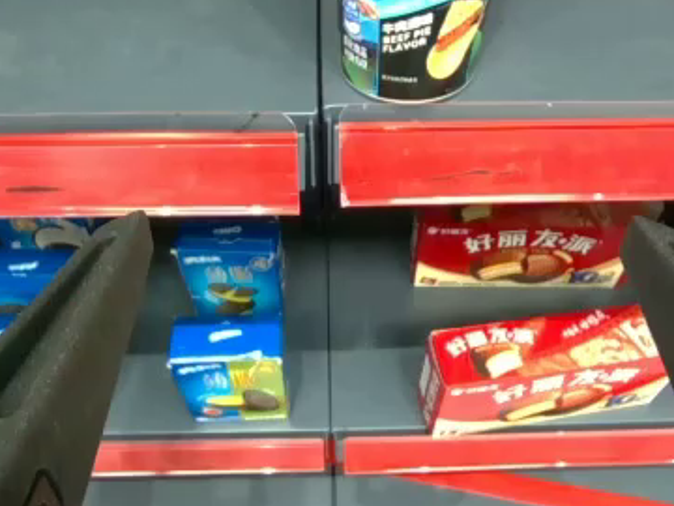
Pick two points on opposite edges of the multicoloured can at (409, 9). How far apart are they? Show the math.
Real size ≈ 6.5 cm
Edges: (339, 9), (483, 9)
Size in pixels = 483 - 339 = 144 px
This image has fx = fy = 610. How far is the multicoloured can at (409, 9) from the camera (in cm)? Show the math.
Depth = focal length × real size / size in pixels = 610 × 6.5 / 144 = 27.5 cm
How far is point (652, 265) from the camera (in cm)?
11.2
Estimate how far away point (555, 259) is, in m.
0.702
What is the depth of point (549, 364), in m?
0.571
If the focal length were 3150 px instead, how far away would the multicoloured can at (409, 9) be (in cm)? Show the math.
Depth = focal length × real size / size in pixels = 3150 × 6.5 / 144 = 142.2 cm
